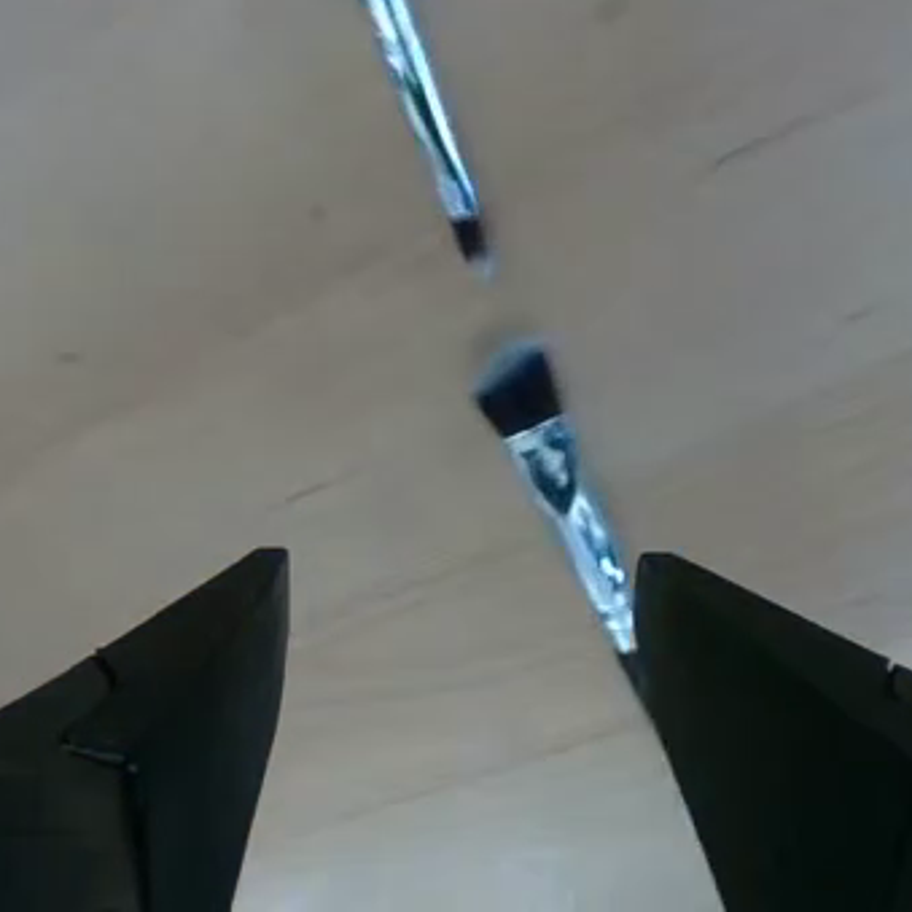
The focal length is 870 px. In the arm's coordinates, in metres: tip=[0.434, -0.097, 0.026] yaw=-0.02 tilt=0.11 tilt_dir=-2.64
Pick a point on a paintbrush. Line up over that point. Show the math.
Paintbrush: pixel (566, 493)
Where the gripper would land: (462, 479)
Offset right in the picture: about 0.016 m
Offset up in the picture: about -0.001 m
Picture right, in the arm's axes = (cos(yaw), sin(yaw)) = (cos(-0.02), sin(-0.02)) = (1.000, -0.020)
Picture up, in the arm's axes = (-sin(yaw), cos(yaw)) = (0.020, 1.000)
Move = offset right * picture right + offset up * picture up = 0.016 * (1.000, -0.020) + (-0.001) * (0.020, 1.000) = (0.016, -0.001) m
Target = tip + move = (0.434, -0.097) + (0.016, -0.001) = (0.450, -0.098) m
Distance to move = sqrt(0.016^2 + (-0.001)^2) = 0.016 m
Lined up before moving (within 0.02 m)? 0.016 < 0.02, so yes
